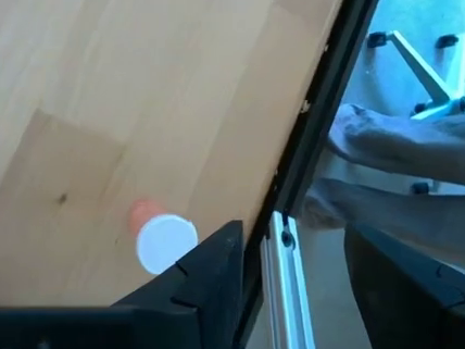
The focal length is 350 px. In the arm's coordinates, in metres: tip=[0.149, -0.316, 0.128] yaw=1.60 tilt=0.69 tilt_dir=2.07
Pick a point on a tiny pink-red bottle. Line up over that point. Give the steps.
Tiny pink-red bottle: pixel (162, 242)
Where the gripper would land: (160, 202)
Gap right in the picture ≈ -0.020 m
Gap up in the picture ≈ -0.009 m
Picture right, in the arm's axes = (cos(yaw), sin(yaw)) = (cos(1.60), sin(1.60)) = (-0.029, 1.000)
Picture up, in the arm's axes = (-sin(yaw), cos(yaw)) = (-1.000, -0.029)
Move = gap right × picture right + gap up × picture up = -0.020 × (-0.029, 1.000) + (-0.009) × (-1.000, -0.029) = (0.010, -0.020) m
Goal = tip + move = (0.149, -0.316) + (0.010, -0.020) = (0.159, -0.336) m
Distance to move = √(0.010² + (-0.020)²) = 0.022 m
Lined up before the move (within 0.02 m)? 0.022 ≥ 0.02, so no
